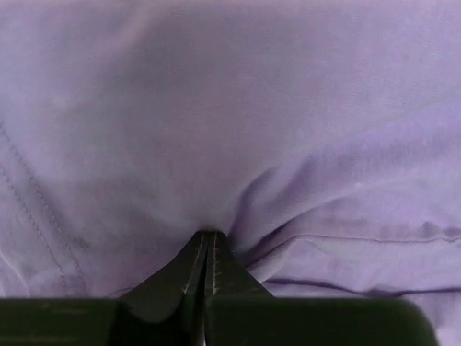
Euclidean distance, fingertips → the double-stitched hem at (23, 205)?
7 centimeters

